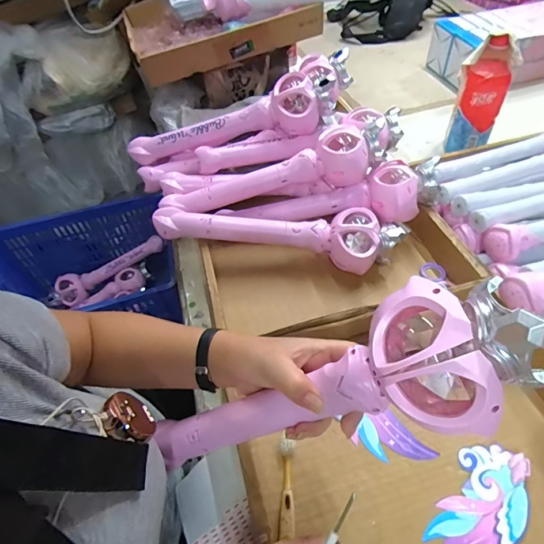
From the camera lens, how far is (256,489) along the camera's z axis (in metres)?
0.357

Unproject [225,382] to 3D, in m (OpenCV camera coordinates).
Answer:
(-0.045, 0.107, 0.359)

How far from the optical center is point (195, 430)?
0.352 metres

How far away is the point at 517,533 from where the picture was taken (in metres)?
0.357

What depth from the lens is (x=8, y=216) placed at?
129.4cm

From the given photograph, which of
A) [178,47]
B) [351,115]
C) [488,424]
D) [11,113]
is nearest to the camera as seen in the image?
[488,424]

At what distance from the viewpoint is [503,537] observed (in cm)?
35.7

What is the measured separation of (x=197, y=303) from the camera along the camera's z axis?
1.900 feet

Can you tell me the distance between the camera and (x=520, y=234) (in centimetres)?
50.3

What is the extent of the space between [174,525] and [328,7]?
1668mm

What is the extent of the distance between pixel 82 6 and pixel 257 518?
1.163 meters

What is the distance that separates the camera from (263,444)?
43.2 cm

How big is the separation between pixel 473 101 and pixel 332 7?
100.9cm

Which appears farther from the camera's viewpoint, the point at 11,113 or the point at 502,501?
the point at 11,113

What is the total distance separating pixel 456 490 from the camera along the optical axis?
0.387 m

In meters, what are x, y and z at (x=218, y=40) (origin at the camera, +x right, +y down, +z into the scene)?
(-0.106, -0.460, 0.735)

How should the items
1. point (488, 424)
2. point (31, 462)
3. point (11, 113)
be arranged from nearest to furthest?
point (31, 462) < point (488, 424) < point (11, 113)

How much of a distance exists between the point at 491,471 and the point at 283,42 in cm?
82.9

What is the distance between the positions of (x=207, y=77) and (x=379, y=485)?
0.832 metres

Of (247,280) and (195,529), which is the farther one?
(247,280)

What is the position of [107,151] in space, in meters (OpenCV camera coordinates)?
(-0.509, -0.374, 1.144)

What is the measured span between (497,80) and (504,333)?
2.142 ft

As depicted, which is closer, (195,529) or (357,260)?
(195,529)
